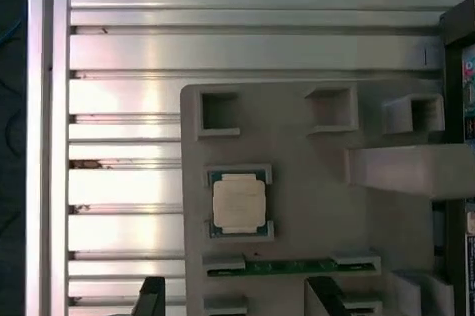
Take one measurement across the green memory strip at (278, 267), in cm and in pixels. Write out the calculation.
True span: about 13.4 cm
Endpoints: (209, 270), (372, 264)
Span in pixels = sqrt((372 - 209)^2 + (270 - 264)^2) = 163 px
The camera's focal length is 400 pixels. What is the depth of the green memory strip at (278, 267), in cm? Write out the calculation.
Depth = focal length * true span / span in pixels = 400 * 13.4 / 163 = 32.9 cm
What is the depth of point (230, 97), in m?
0.34
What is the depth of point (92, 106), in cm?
34.8
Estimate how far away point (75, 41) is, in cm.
34.9
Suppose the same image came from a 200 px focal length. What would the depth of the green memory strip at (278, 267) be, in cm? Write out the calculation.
Depth = focal length * true span / span in pixels = 200 * 13.4 / 163 = 16.4 cm
